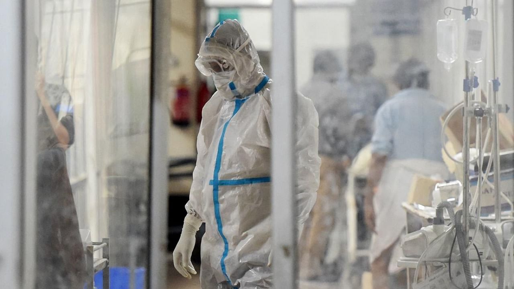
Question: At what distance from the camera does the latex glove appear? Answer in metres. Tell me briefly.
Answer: Approximately 3.66m.

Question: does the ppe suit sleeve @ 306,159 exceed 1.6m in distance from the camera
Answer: Yes.

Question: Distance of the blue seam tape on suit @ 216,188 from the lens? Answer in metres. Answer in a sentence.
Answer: Its depth is about 3.39m.

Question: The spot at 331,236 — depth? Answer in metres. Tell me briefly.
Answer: Somewhere near 2.88m.

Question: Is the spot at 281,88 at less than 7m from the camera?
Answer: Yes.

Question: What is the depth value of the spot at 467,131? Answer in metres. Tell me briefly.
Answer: Close to 3.07m.

